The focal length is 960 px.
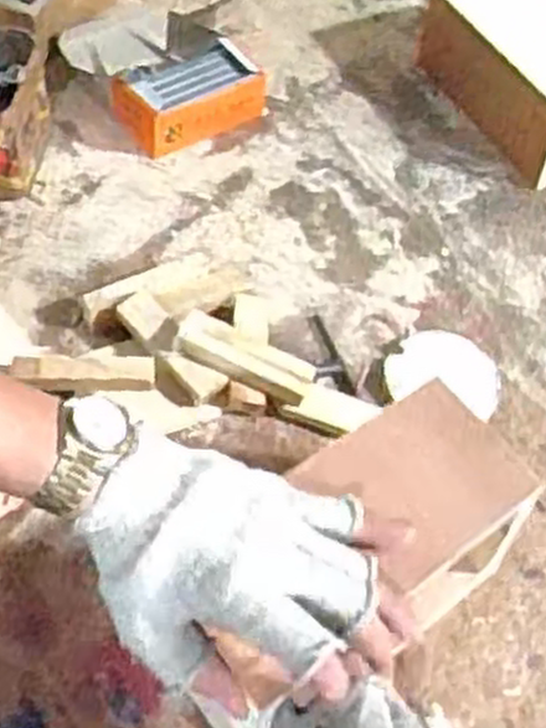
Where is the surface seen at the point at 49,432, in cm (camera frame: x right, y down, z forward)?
(-10.0, 3.0, 43.7)

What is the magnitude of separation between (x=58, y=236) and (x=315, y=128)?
0.237m

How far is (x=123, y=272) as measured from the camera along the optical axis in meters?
0.720

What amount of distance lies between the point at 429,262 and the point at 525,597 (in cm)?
26.5

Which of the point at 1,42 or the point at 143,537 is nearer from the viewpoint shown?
the point at 143,537

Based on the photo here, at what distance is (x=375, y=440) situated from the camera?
1.708 ft

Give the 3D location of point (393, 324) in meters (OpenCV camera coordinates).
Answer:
(0.089, -0.030, 0.706)

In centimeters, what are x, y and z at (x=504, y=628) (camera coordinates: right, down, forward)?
(13.8, 15.7, 58.7)

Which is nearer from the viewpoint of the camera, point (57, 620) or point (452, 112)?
point (57, 620)

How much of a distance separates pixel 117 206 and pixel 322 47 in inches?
10.18

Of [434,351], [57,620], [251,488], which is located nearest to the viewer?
[251,488]

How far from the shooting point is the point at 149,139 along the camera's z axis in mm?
781

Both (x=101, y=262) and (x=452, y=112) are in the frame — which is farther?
(x=452, y=112)

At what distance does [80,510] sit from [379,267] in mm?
359

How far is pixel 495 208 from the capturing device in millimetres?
767

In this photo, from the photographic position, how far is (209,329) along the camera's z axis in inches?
25.73

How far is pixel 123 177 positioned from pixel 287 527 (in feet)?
1.343

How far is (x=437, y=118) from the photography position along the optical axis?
81.2 cm

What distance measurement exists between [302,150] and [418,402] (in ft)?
1.096

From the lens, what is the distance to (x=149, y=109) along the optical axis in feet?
2.517

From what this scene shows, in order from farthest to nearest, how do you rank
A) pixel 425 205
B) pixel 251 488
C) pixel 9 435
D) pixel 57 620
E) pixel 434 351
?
pixel 425 205, pixel 434 351, pixel 57 620, pixel 251 488, pixel 9 435

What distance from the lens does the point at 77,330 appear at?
2.277ft

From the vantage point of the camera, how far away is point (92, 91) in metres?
0.817
